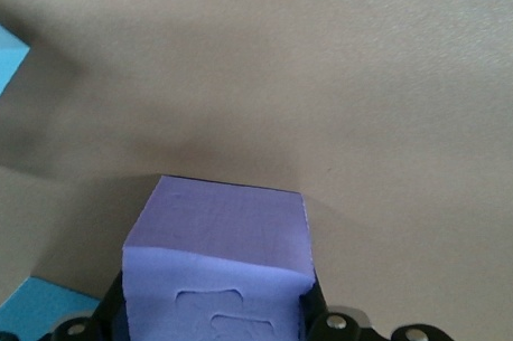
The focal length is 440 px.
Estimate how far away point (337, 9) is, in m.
0.17
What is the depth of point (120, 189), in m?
0.19
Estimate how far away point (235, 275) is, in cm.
13.3
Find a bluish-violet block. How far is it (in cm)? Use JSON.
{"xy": [218, 270], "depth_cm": 13.3}
